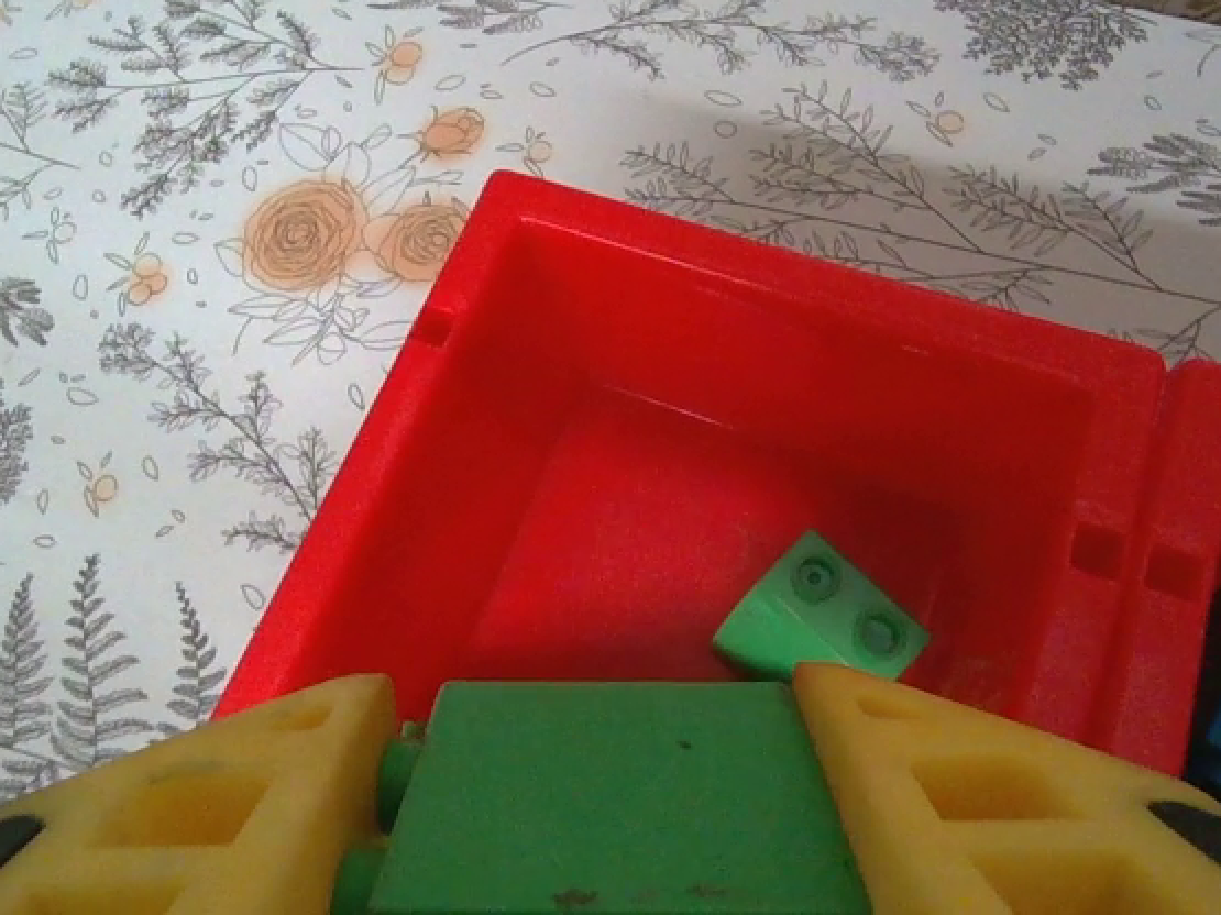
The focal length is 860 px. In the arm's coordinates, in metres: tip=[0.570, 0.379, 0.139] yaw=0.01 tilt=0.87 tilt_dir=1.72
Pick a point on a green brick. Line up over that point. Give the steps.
Green brick: at (608, 799)
Spot straight below the gripper: (589, 713)
Error right in the picture ≈ 0.004 m
Error up in the picture ≈ -0.008 m
Picture right, in the arm's axes = (cos(yaw), sin(yaw)) = (cos(0.01), sin(0.01)) = (1.000, 0.010)
Picture up, in the arm's axes = (-sin(yaw), cos(yaw)) = (-0.010, 1.000)
Move = error right × picture right + error up × picture up = 0.004 × (1.000, 0.010) + (-0.008) × (-0.010, 1.000) = (0.004, -0.008) m
Target = tip + move = (0.570, 0.379) + (0.004, -0.008) = (0.574, 0.371) m
Length of the move = √(0.004² + (-0.008)²) = 0.009 m
Already lined up (within 0.02 m)? 0.009 < 0.02, so yes
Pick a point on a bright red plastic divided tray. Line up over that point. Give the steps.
Bright red plastic divided tray: at (632, 397)
Spot straight below the gripper: (589, 713)
Error right in the picture ≈ -0.003 m
Error up in the picture ≈ 0.083 m
Picture right, in the arm's axes = (cos(yaw), sin(yaw)) = (cos(0.01), sin(0.01)) = (1.000, 0.010)
Picture up, in the arm's axes = (-sin(yaw), cos(yaw)) = (-0.010, 1.000)
Move = error right × picture right + error up × picture up = -0.003 × (1.000, 0.010) + 0.083 × (-0.010, 1.000) = (-0.004, 0.083) m
Target = tip + move = (0.570, 0.379) + (-0.004, 0.083) = (0.566, 0.462) m
Length of the move = √((-0.004)² + 0.083²) = 0.083 m
Already lined up (within 0.02 m)? 0.083 ≥ 0.02, so no
